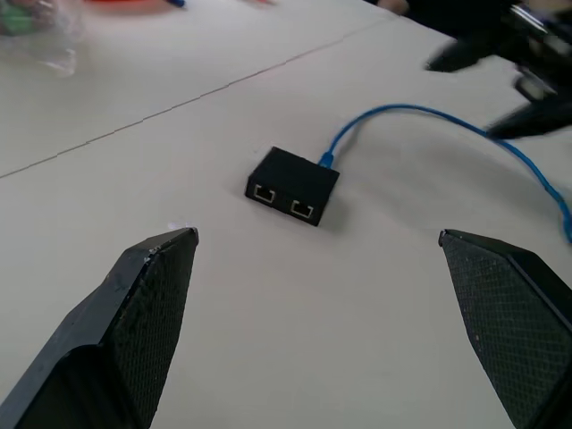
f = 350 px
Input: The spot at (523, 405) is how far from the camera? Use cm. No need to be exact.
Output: around 6 cm
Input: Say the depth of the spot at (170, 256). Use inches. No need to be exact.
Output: around 3 in
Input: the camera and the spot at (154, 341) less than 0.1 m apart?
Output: yes
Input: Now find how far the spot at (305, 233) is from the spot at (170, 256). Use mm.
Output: around 158 mm
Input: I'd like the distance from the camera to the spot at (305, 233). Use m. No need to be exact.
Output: around 0.23 m
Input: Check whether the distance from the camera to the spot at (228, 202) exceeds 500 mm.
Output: no
